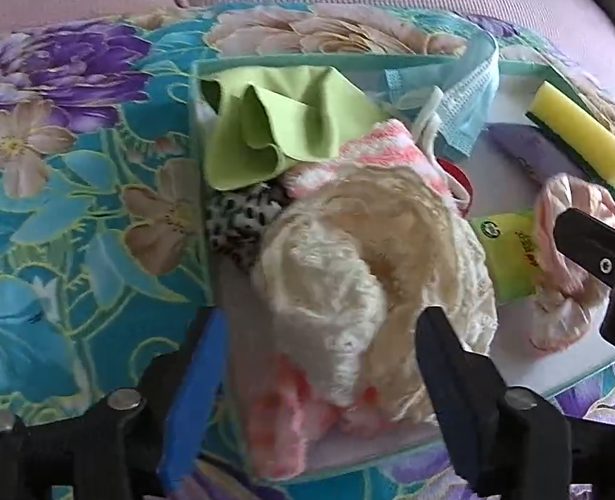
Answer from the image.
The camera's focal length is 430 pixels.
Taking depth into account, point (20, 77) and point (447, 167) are 30.8 cm apart.
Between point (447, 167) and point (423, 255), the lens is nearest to point (423, 255).
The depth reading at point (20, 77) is 25.4 cm.
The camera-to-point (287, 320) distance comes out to 13.2 cm.
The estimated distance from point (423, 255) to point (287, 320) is 5.0 cm.
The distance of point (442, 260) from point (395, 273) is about 1.7 cm.
